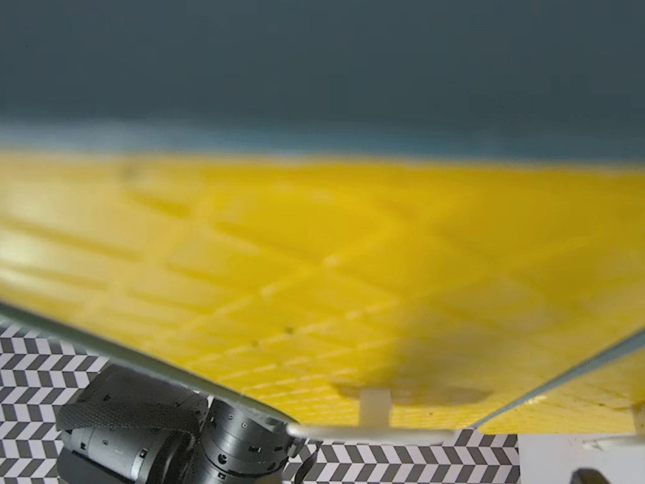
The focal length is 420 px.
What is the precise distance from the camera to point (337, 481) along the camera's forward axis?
63.7 cm

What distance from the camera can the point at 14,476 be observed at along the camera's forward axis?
68.1 cm

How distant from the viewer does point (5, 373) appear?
0.740m

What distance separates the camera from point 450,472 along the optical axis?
61.7 cm
